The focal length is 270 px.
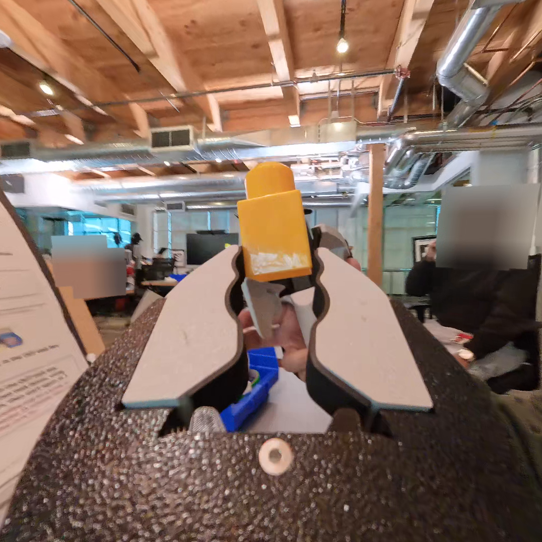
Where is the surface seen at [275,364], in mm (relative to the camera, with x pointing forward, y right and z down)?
(602, 12, 210)

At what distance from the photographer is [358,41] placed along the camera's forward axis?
295.8cm

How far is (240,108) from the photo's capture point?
4.306 m

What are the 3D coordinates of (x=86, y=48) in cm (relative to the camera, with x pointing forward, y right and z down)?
(318.1, -212.4, -257.2)

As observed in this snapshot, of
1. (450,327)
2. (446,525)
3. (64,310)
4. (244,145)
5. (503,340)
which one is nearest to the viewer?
(446,525)

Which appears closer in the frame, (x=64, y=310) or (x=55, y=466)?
(x=55, y=466)

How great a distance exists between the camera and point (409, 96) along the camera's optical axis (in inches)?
146.43

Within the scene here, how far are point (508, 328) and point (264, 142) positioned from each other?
351.7 cm

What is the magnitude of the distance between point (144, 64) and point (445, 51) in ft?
10.977

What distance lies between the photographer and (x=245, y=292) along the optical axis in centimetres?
19.2

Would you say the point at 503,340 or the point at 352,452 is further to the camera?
the point at 503,340

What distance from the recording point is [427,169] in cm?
493.4

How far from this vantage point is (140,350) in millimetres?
74

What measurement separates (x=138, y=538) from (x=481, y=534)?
0.169 ft

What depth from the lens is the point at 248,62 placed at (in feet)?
10.856

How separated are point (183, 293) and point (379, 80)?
178.01 inches

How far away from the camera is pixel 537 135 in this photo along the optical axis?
9.765 feet

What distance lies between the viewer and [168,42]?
9.551ft

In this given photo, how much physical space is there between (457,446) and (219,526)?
4.7 cm

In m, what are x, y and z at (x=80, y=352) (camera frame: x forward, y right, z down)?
(0.352, -0.245, 0.105)

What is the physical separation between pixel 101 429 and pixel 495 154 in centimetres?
470.2

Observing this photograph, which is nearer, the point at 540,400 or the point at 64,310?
the point at 540,400

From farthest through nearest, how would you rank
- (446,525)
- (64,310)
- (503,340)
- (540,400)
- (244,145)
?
(244,145)
(503,340)
(64,310)
(540,400)
(446,525)
